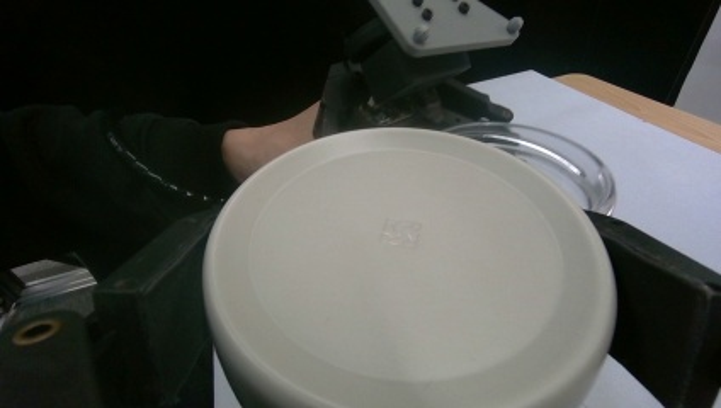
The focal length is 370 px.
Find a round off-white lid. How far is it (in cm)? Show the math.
Position in the image: (408, 289)
Edges: (204, 268), (609, 268)
Apparent size = 609 - 204 = 405 px
True size ≈ 7.5 cm
Distance from the camera = focal length × true size / apparent size = 370 × 7.5 / 405 = 6.9 cm
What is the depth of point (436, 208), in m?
0.08
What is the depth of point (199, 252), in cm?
7.5
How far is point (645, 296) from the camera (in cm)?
6.7
